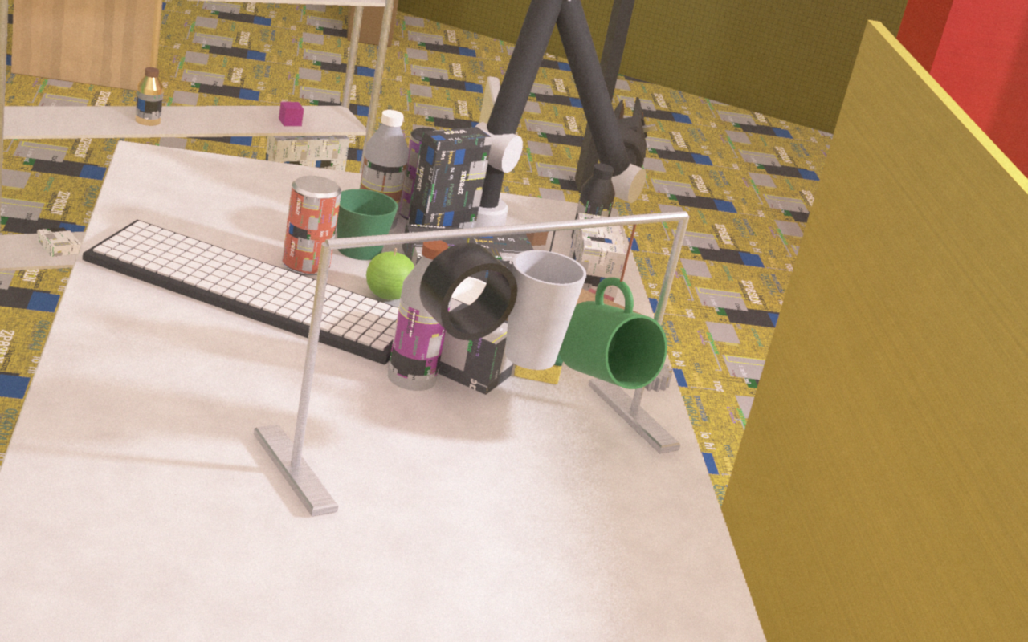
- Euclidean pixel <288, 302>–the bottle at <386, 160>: 1 ft
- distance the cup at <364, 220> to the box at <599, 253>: 1 ft
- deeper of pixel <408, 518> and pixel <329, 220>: pixel <329, 220>
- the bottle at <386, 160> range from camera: 7 ft
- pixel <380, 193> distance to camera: 7 ft
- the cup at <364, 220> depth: 7 ft
